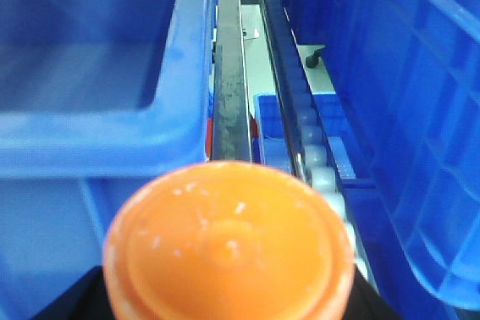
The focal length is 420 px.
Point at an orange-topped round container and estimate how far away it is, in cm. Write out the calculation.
Position in the image: (228, 258)
Endpoints: (106, 278), (352, 278)
Size in the image = 352 − 106 = 246 px
Actual size ≈ 4.5 cm
Distance = focal length × actual size / size in the image = 420 × 4.5 / 246 = 7.7 cm
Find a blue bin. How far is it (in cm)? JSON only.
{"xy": [84, 83], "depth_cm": 49.1}
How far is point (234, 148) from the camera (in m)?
0.368
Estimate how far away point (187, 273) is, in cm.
7.5
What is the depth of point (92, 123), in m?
0.140
